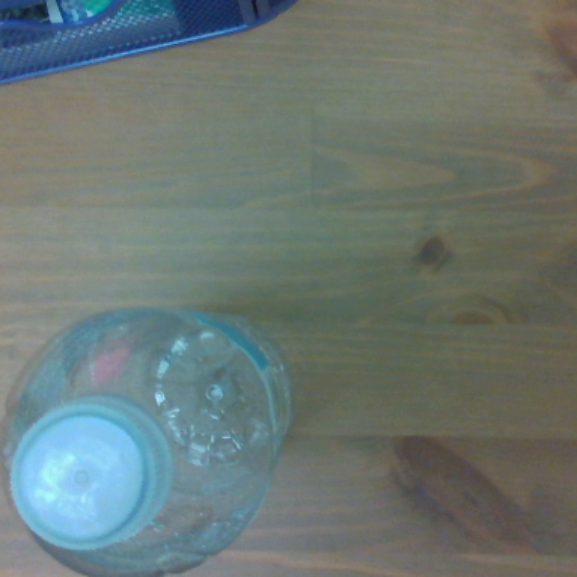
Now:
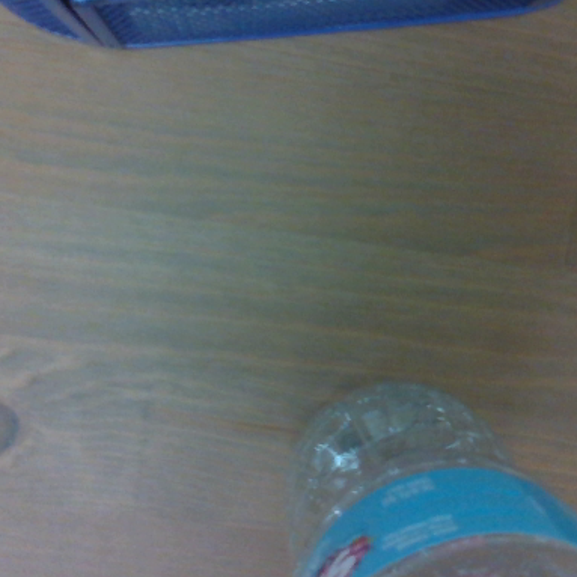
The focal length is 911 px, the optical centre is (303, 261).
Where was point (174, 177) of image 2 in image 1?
[12, 178]
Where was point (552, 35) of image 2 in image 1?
[275, 39]
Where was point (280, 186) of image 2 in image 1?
[91, 174]
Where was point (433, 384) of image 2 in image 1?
[224, 307]
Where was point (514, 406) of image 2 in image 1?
[288, 315]
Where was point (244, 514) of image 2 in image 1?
hidden
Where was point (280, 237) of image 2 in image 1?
[96, 211]
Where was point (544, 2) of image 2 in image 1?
[256, 15]
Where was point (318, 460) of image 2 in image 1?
hidden
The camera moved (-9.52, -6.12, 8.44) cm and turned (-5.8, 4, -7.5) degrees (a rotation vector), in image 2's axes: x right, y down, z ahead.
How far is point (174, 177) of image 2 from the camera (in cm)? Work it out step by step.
Match in image 1: (12, 178)
Lens distortion: small
With the camera's turn undone = (12, 178) rotated by (5.8, -4, 7.5) degrees = (-45, 37)
Disparity in x = -45 - 174 = -219 px
Pixels from centre = -45 - 303 = -348 px
Depth = (focal length * move right - pixels from centre * move ahead) / disparity = (911 * (-9.52) - (-348) * 8.44) / (-219) = (-8672.72 - (-2937.12)) / (-219) = -5735.6 / (-219) = 26.2 cm
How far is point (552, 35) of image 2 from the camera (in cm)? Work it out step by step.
Match in image 1: (275, 39)
Lens distortion: small
With the camera's turn undone = (275, 39) rotated by (5.8, -4, 7.5) degrees = (246, -68)
Disparity in x = 246 - 552 = -306 px
Pixels from centre = 246 - 303 = -57 px
Depth = (focal length * move right - pixels from centre * move ahead) / disparity = (911 * (-9.52) - (-57) * 8.44) / (-306) = (-8672.72 - (-481.08)) / (-306) = -8191.64 / (-306) = 26.8 cm
